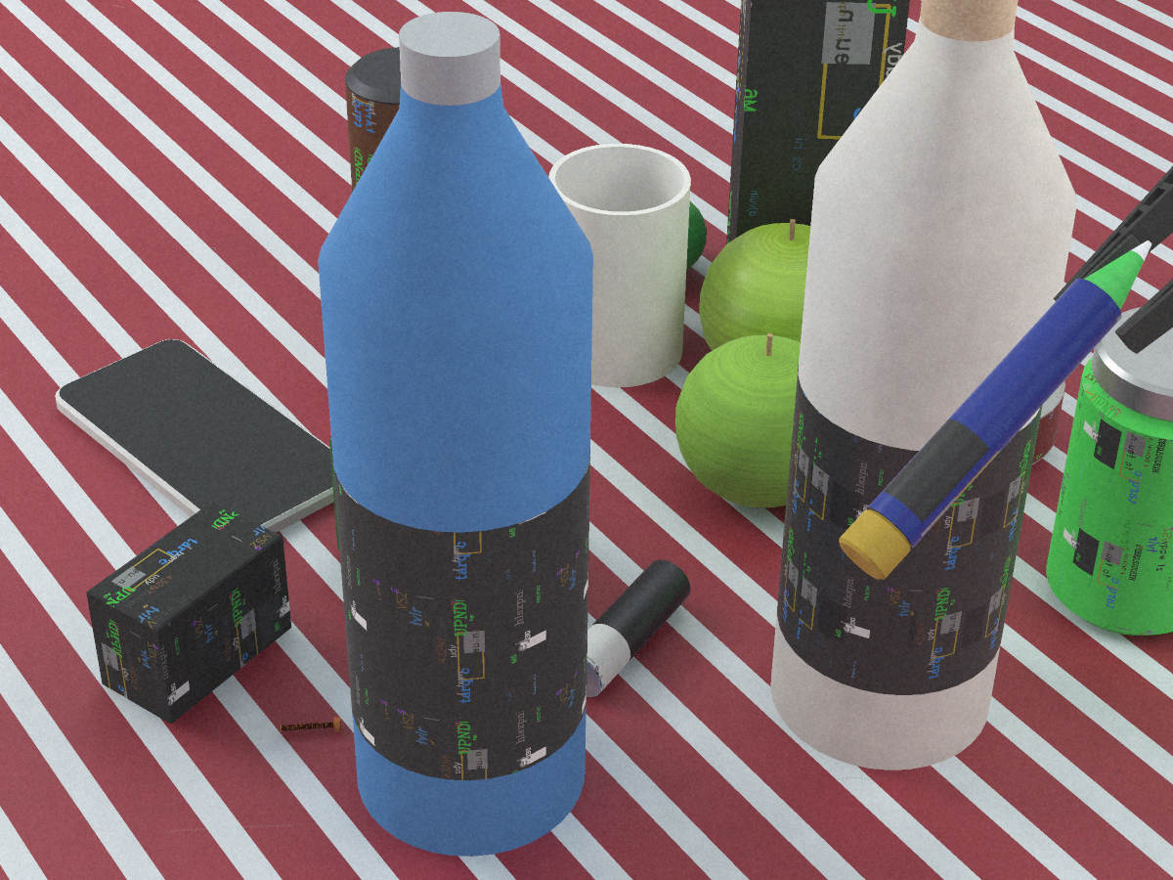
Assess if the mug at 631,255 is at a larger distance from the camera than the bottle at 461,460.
yes
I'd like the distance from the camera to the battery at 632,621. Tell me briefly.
The battery at 632,621 lies at roughly 86.0cm from the camera.
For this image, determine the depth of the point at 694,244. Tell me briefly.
The camera is separated from the point at 694,244 by 108.1cm.
